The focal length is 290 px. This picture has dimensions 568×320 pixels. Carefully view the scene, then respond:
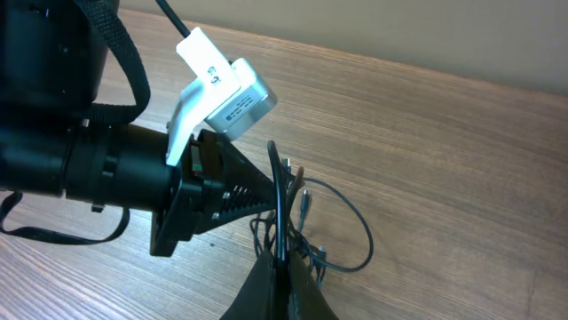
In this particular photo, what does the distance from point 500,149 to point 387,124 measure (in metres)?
0.167

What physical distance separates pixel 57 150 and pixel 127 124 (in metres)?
0.041

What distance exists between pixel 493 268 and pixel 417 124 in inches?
8.79

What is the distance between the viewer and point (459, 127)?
44.7 centimetres

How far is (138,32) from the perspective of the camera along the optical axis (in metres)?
0.613

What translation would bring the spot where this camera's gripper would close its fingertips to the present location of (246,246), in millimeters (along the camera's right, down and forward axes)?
(-49, 88, 312)

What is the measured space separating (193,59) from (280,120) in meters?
0.320

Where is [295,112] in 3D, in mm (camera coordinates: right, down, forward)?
(25, -79, 489)

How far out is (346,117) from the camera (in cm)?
47.5

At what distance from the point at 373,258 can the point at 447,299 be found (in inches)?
3.88

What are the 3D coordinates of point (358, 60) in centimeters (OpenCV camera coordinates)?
(14.1, -18.0, 52.0)

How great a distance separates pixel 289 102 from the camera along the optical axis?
1.633 ft

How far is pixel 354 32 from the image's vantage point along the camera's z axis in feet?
1.664

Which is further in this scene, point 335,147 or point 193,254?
point 335,147

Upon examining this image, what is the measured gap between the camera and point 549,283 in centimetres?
35.1

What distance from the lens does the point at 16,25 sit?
12.5 cm

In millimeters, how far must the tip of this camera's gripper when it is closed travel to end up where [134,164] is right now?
123

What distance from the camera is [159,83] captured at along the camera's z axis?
1.797 feet

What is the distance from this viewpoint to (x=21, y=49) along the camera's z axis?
5.07 inches

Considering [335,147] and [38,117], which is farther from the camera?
[335,147]

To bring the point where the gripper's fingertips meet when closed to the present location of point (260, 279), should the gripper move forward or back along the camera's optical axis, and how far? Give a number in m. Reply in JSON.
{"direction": "back", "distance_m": 0.023}

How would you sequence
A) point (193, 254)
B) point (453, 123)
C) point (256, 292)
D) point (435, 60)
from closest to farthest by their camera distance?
point (256, 292) → point (193, 254) → point (453, 123) → point (435, 60)

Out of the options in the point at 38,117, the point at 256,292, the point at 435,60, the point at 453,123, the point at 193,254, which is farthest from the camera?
the point at 435,60

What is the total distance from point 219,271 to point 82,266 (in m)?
0.207

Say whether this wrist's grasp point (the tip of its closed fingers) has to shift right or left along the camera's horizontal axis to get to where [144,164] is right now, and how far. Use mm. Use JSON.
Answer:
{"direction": "left", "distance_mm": 84}

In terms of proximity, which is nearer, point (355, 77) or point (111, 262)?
point (111, 262)

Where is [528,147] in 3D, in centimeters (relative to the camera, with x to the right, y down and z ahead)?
(36.8, -1.8, 42.3)
